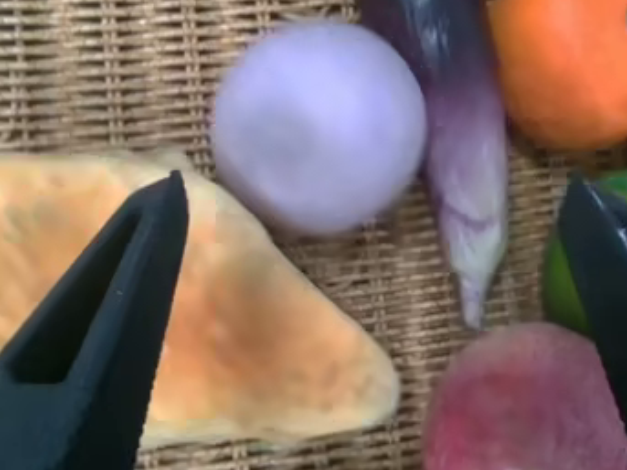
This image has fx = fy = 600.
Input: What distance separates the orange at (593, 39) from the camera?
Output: 19 cm.
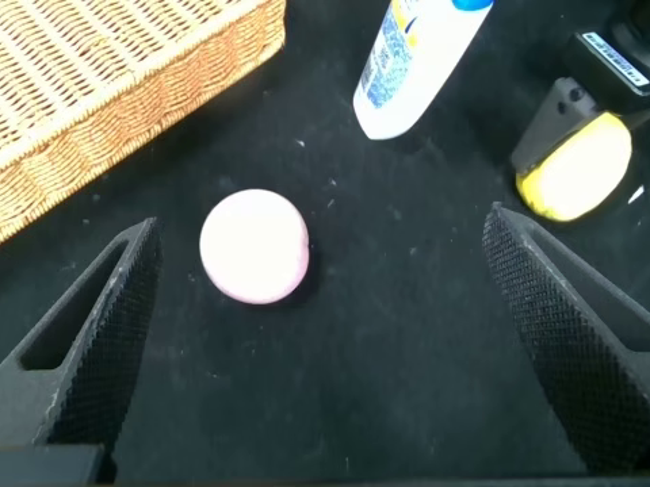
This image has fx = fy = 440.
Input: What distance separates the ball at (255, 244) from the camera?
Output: 25 cm.
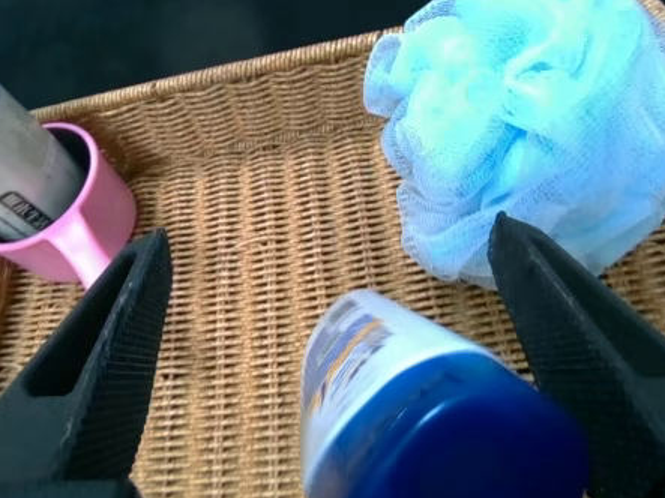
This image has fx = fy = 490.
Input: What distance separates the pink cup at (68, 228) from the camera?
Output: 24 cm.
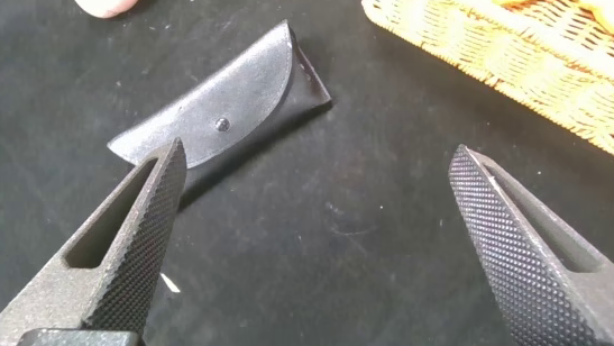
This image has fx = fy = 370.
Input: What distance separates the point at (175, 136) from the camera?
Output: 27 cm.
